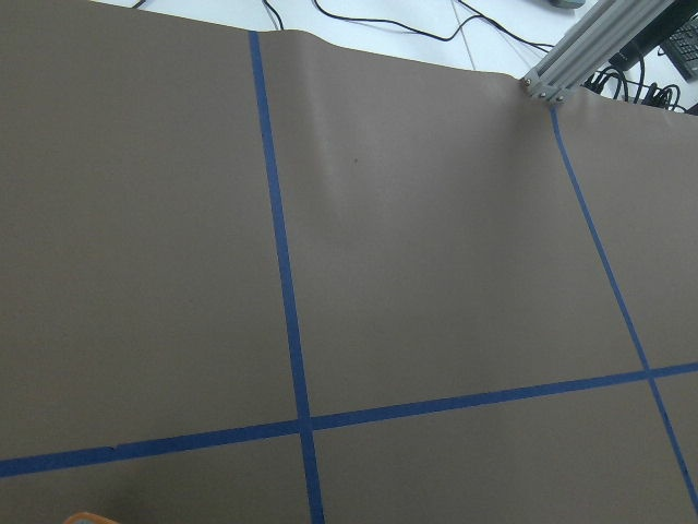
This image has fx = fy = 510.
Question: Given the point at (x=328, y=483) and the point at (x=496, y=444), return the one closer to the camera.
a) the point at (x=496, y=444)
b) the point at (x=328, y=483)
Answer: b

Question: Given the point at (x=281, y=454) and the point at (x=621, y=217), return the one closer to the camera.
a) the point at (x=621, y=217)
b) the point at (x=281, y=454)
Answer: b

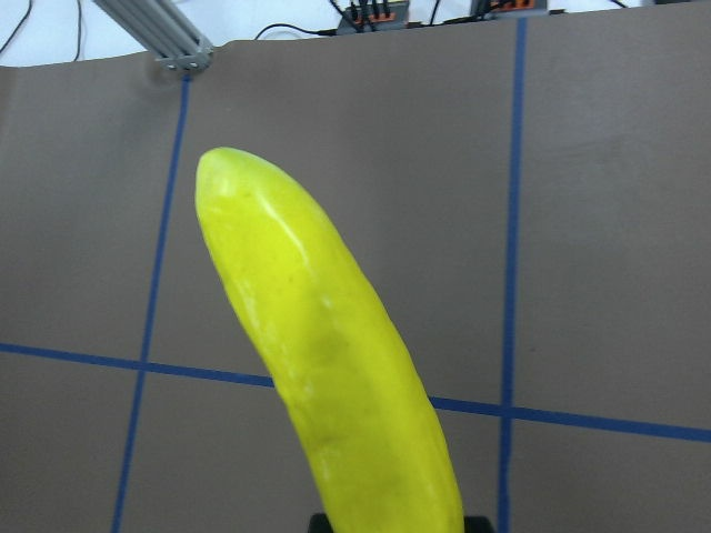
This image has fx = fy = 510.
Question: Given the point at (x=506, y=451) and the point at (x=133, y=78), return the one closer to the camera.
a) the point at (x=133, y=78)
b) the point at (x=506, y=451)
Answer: b

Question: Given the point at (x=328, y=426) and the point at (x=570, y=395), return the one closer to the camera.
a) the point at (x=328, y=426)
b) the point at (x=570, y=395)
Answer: a

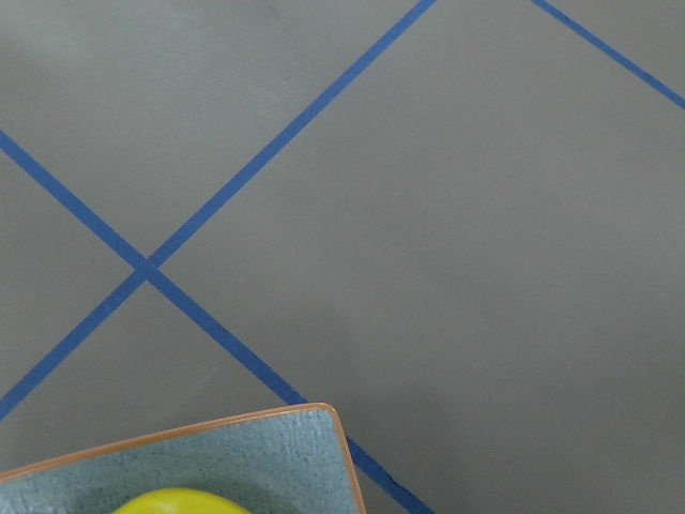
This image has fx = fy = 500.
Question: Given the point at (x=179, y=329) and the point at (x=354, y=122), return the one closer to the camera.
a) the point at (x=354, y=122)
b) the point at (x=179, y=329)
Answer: b

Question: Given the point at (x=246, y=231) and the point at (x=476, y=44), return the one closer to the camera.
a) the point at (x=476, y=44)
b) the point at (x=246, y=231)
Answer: b

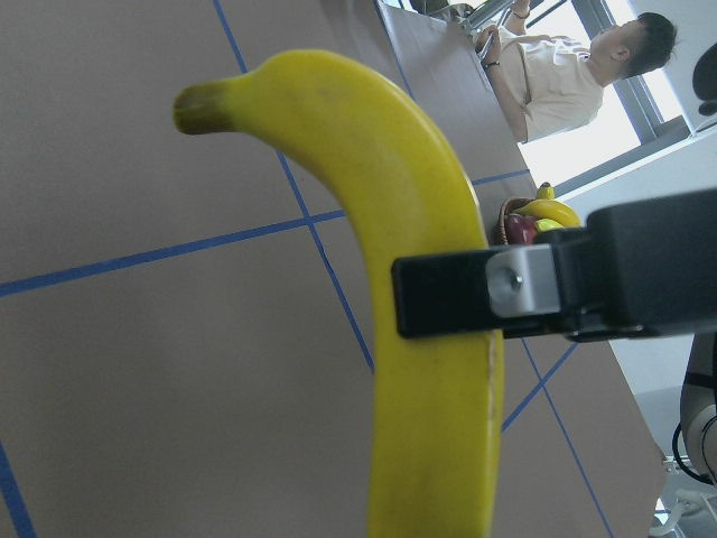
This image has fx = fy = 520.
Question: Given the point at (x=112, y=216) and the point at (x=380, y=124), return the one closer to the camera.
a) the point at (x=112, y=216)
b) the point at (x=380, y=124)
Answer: b

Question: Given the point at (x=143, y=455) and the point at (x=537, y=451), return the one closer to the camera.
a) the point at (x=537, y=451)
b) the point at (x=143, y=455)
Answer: b

